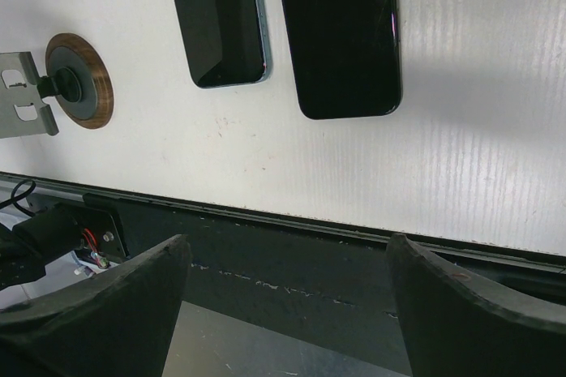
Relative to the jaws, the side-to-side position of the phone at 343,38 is 1.3 in right.
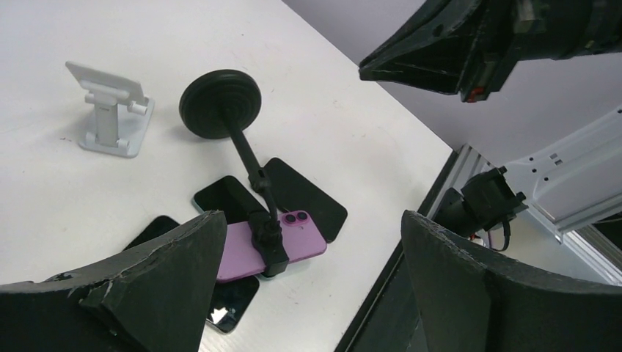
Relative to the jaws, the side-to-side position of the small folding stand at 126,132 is 9.6 in left.
